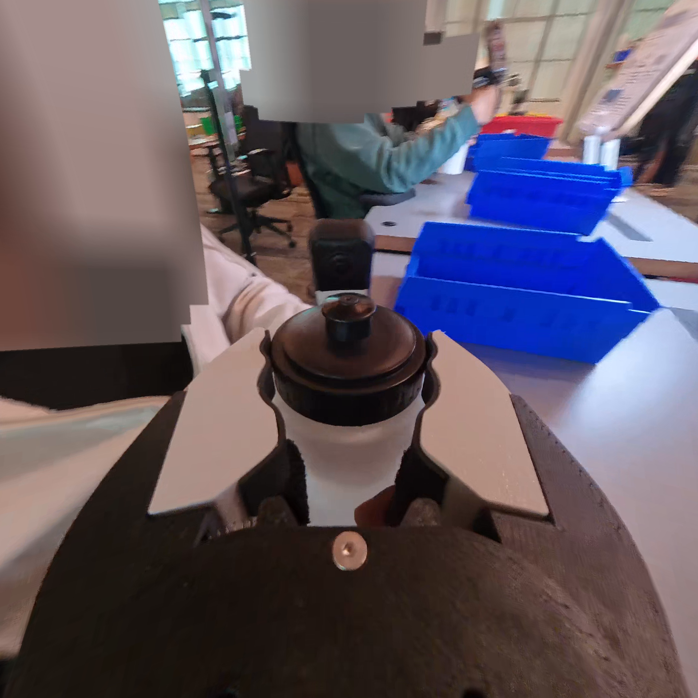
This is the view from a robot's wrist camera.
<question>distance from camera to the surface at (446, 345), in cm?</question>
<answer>The camera is 11.3 cm from the surface at (446, 345).</answer>
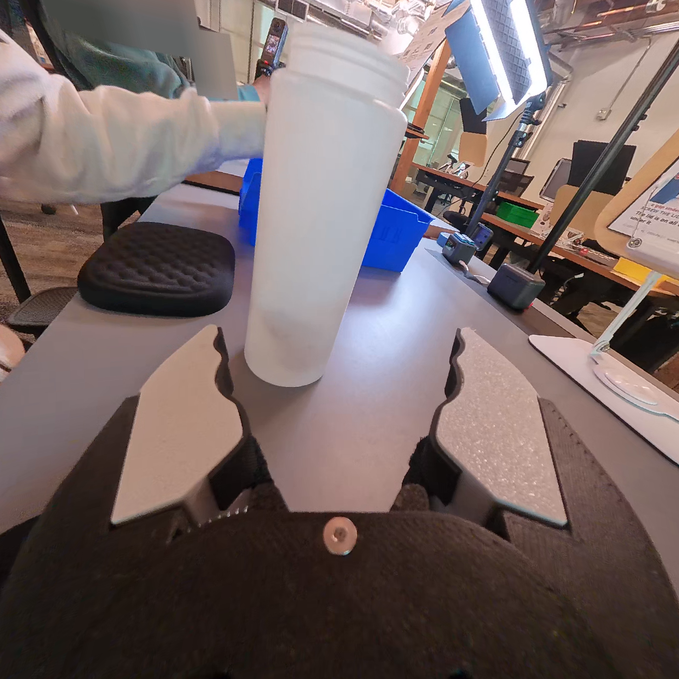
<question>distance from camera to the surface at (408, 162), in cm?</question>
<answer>The camera is 466.3 cm from the surface at (408, 162).</answer>
